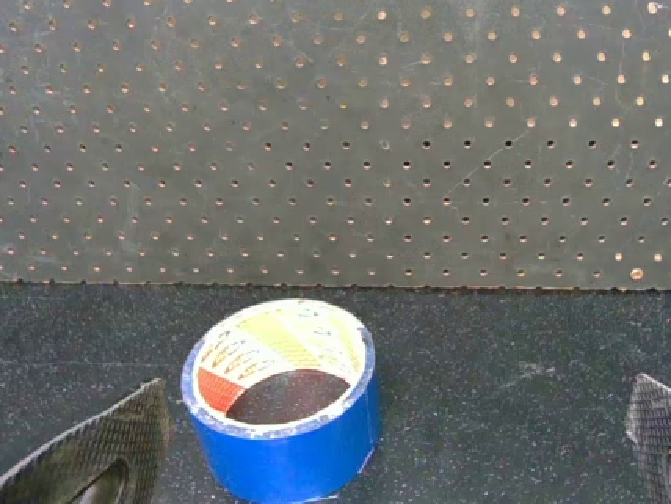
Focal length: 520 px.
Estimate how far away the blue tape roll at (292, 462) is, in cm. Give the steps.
Actual size: about 8.1 cm
Edge pixels: (190, 411), (376, 392)
Apparent size = sqrt((376 - 190)^2 + (411 - 392)^2) = 187 px
Distance = focal length * actual size / apparent size = 520 * 8.1 / 187 = 22.5 cm
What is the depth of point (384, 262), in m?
0.36
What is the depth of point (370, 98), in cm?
32.1
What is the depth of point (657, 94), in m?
0.31
